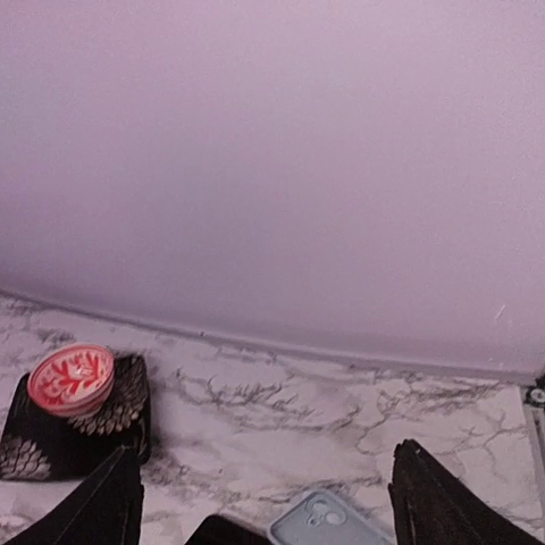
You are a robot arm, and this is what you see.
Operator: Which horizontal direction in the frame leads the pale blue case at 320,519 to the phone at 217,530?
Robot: Left.
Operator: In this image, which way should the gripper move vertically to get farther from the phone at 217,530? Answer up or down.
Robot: Up.
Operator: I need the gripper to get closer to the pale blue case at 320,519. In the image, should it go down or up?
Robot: Down.
